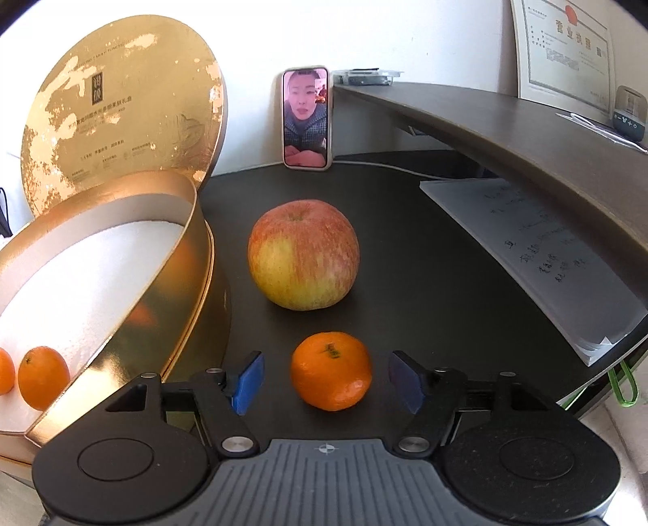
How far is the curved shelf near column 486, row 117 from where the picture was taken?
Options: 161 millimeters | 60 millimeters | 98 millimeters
161 millimeters
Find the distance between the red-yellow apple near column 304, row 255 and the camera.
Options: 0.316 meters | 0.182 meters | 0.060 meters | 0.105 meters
0.182 meters
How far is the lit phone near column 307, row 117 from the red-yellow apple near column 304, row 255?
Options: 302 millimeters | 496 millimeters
302 millimeters
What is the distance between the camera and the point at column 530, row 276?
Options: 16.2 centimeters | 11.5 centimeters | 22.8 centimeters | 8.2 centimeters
22.8 centimeters
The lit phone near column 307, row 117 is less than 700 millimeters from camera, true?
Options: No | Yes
Yes
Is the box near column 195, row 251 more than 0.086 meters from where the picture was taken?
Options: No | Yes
Yes
